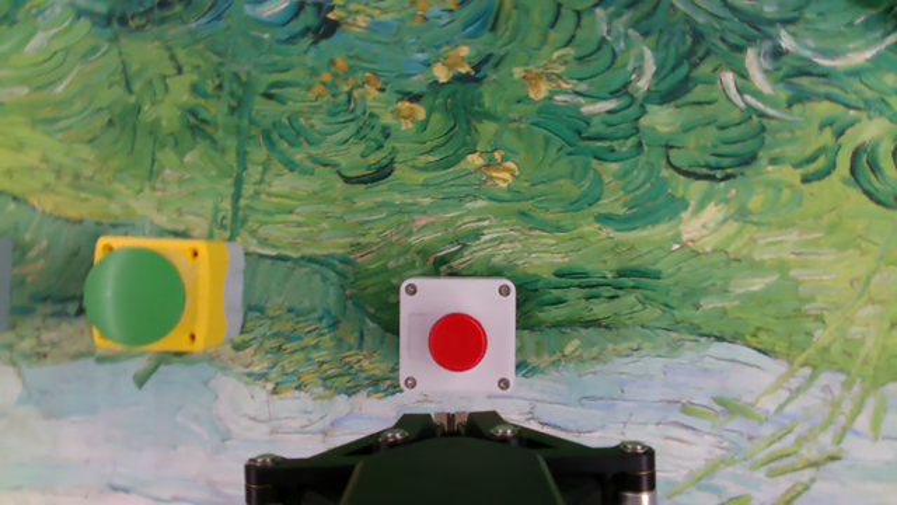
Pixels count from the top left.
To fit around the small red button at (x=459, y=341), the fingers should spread 3.4 cm.
